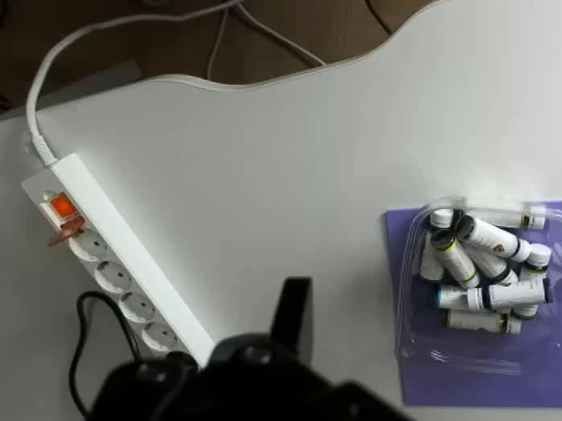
Operator: distance from camera to the spot at (403, 361) in cm?
Robot: approx. 66.1 cm
Operator: How far is the spot at (78, 4) from me, looking through this camera in cm?
Robot: approx. 142.3 cm
Operator: Looking at this photo, is the spot at (56, 247) farther from the camera than the spot at (379, 178)?
Robot: yes
Operator: distance from camera to the spot at (348, 367) in cm?
Robot: approx. 68.8 cm
